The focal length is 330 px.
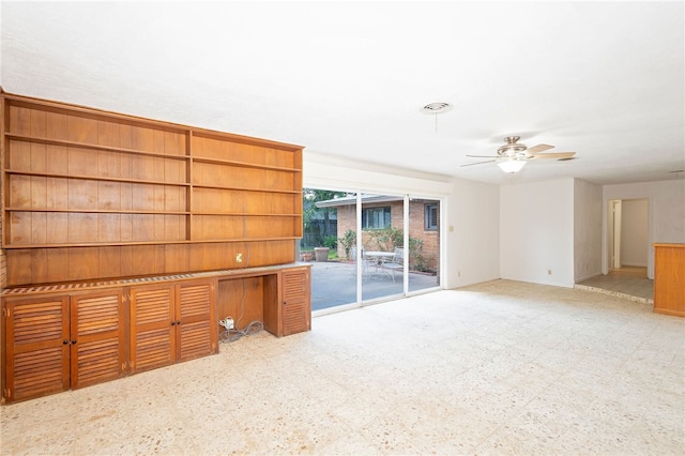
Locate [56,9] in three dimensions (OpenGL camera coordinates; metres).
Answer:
(-1.38, 1.05, -1.58)

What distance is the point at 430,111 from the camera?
297 cm

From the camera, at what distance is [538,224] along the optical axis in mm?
7418

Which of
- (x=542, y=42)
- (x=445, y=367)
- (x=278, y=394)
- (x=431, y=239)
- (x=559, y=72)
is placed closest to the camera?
(x=542, y=42)

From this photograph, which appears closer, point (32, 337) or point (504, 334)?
point (32, 337)

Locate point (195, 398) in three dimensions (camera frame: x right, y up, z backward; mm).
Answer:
(-1151, -1335, -2578)

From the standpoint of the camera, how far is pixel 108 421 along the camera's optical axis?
7.52ft

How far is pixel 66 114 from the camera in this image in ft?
9.80

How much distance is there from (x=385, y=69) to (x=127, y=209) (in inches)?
111

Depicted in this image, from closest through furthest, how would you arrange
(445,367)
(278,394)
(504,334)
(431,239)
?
(278,394) < (445,367) < (504,334) < (431,239)

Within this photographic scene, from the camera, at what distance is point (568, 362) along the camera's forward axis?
10.6 ft

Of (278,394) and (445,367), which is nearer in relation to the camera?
(278,394)

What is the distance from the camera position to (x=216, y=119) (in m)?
3.24

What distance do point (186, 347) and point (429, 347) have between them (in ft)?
8.32

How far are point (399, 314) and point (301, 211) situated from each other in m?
2.16

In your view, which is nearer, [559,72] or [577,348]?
[559,72]

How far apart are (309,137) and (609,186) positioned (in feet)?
27.7

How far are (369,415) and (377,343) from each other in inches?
57.0

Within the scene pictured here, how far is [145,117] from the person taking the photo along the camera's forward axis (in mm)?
3154

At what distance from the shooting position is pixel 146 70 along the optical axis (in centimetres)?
221

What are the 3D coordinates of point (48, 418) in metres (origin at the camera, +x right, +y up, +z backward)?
(-2.07, -1.34, -2.33)

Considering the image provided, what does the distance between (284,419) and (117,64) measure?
8.62 ft

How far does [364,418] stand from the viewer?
2320mm
